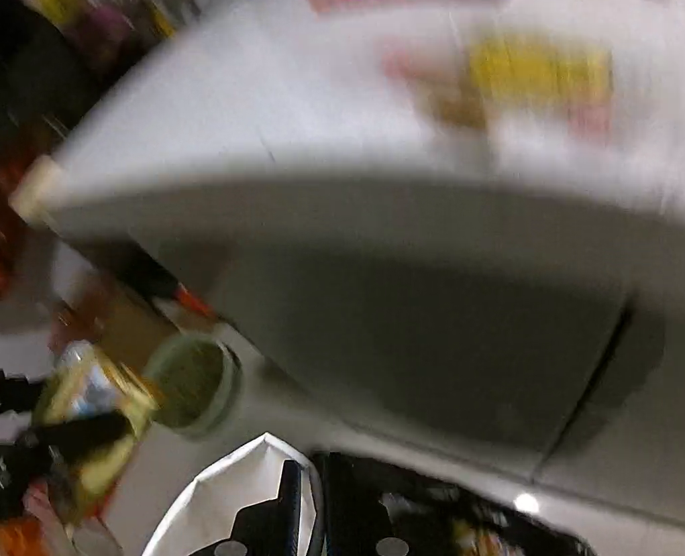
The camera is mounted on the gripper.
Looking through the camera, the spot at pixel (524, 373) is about 27.5 cm away.
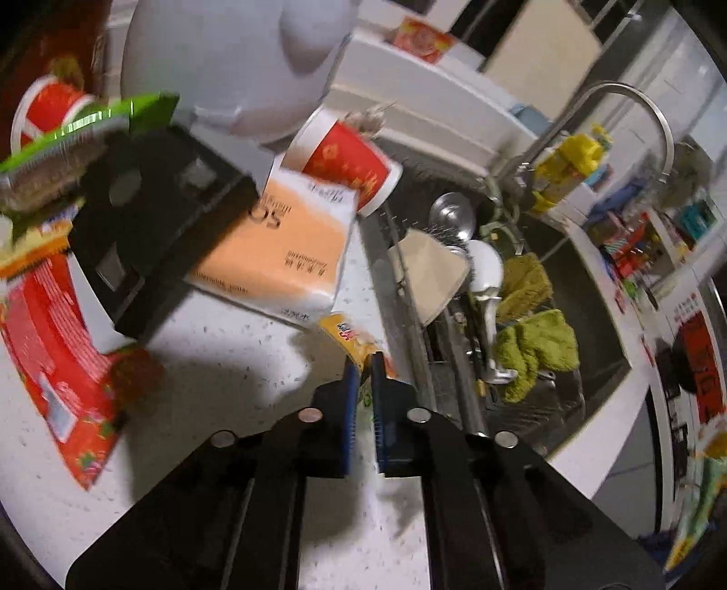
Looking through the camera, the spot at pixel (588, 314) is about 46.1 cm away.
